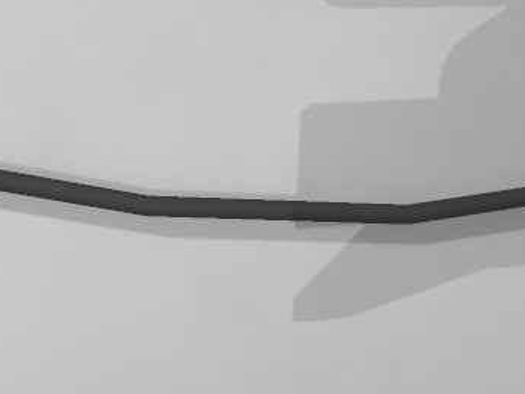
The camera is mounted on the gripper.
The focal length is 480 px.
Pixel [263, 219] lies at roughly 4 inches from the camera.
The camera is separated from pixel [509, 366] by 5 inches.
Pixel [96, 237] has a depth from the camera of 4 inches.
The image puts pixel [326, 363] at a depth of 4 inches.
